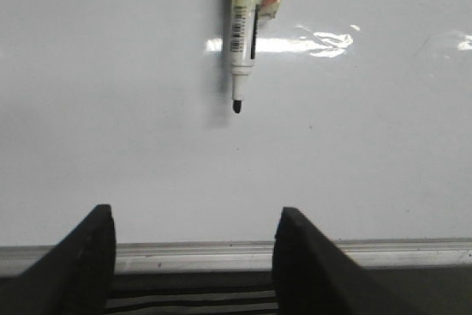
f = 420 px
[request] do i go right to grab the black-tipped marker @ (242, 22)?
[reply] yes
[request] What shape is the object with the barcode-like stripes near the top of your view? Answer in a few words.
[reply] Long, thin cylinder
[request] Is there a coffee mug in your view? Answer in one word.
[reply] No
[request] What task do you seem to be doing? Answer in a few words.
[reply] Possibly reaching for a marker
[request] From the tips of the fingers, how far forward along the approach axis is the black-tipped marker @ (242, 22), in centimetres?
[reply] The forward offset of the black-tipped marker @ (242, 22) from the gripper's fingertips along the approach axis is 12.7 centimetres.
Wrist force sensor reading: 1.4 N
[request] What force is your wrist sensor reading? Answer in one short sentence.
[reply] My wrist force sensor reads 1.4 N.
